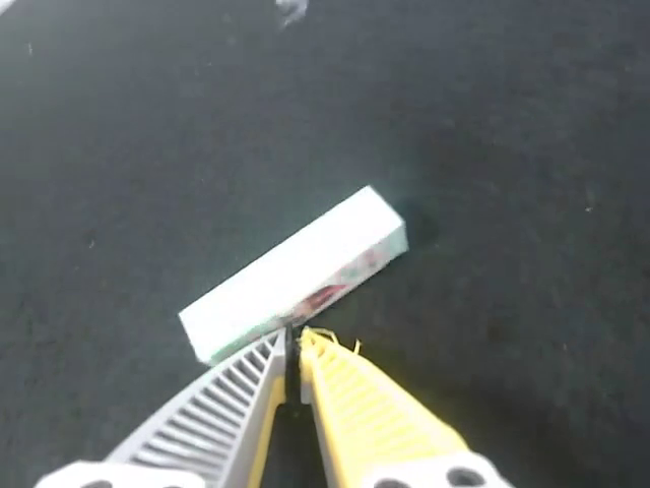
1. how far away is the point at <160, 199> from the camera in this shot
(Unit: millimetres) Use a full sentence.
The distance from the camera to the point at <160, 199> is 175 mm.
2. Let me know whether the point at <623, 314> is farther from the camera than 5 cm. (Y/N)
Y
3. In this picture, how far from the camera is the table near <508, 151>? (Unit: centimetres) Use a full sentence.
The range from the camera to the table near <508, 151> is 14.4 cm.
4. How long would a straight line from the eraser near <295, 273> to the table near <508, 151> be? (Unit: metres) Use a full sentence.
Going straight from the eraser near <295, 273> to the table near <508, 151> covers 0.076 m.
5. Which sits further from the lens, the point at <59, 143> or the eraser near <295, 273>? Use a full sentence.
Depth comparison of the eraser near <295, 273> and the point at <59, 143>: the farther is the point at <59, 143>.
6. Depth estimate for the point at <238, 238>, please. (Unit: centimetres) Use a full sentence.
The camera sees the point at <238, 238> at a depth of 15.9 cm.
